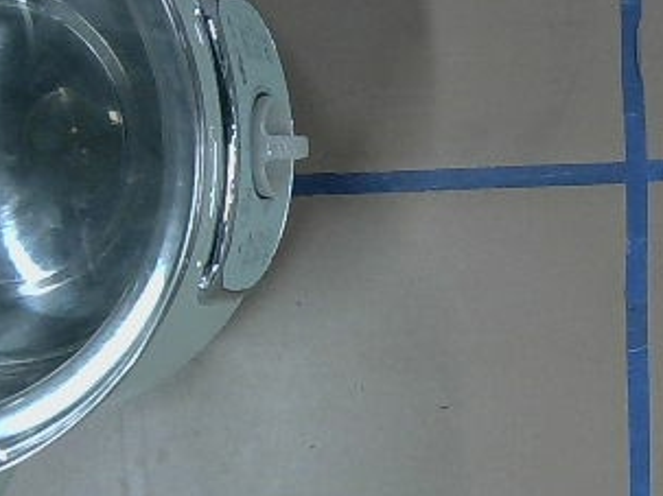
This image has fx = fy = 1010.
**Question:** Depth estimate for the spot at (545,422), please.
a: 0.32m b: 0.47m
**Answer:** b

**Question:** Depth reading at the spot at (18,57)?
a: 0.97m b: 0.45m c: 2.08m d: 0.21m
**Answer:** b

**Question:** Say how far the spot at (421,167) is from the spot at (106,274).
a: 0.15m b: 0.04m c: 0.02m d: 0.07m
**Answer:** a

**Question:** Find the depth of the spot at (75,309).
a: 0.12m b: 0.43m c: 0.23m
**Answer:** b

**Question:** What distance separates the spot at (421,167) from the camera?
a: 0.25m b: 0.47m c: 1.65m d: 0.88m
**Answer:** b

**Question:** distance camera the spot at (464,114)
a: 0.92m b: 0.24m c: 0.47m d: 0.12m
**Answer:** c

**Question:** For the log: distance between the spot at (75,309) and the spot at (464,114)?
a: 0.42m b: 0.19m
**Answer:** b

